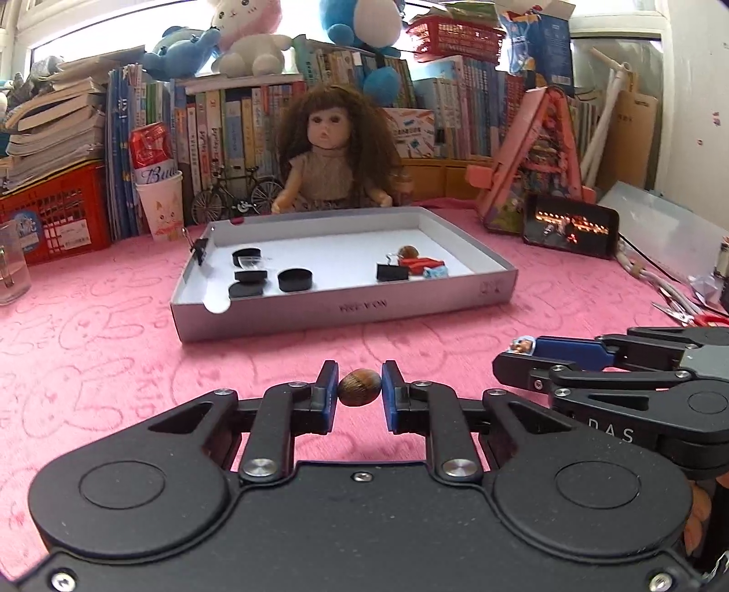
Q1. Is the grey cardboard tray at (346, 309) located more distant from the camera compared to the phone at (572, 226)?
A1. No

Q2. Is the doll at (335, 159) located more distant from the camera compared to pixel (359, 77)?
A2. No

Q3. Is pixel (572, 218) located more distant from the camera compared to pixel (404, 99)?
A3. No

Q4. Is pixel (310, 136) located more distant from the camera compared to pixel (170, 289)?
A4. Yes

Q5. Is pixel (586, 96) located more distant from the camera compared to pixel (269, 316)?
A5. Yes

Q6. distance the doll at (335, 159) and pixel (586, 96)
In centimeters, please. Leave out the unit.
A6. 71.0

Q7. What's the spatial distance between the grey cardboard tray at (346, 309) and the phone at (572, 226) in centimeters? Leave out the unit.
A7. 39.2

